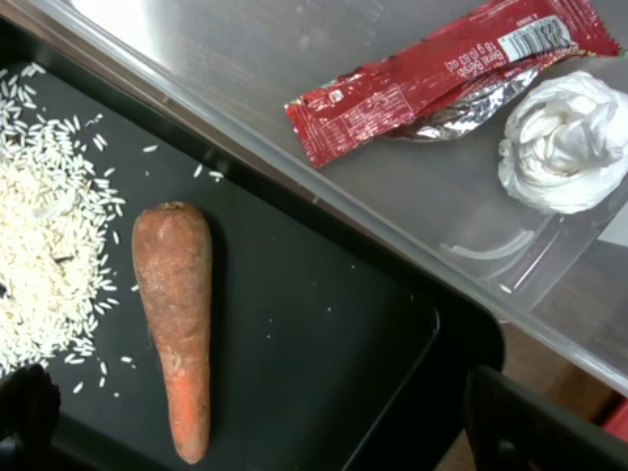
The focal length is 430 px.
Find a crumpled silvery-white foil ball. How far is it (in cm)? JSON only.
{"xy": [571, 141], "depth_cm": 15.9}
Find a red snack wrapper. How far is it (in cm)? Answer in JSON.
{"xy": [429, 72], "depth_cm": 17.5}
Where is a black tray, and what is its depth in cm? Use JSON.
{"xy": [338, 340], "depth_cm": 21.5}
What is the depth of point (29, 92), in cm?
19.6
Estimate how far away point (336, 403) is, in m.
0.220
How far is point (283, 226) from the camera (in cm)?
20.7
